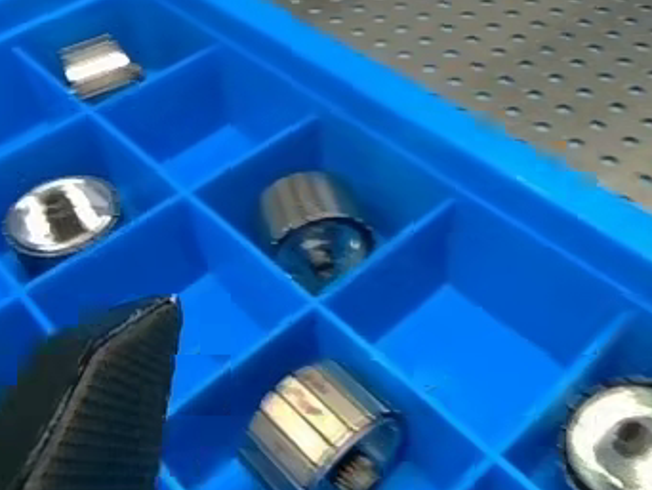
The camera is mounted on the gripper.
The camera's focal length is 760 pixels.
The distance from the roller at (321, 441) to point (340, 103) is 11 cm.
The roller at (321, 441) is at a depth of 17 cm.
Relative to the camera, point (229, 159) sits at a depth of 28 cm.
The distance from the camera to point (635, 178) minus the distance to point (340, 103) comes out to 5 cm.
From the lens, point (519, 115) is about 32 cm away.
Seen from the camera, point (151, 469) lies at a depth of 9 cm.
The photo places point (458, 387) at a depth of 21 cm.
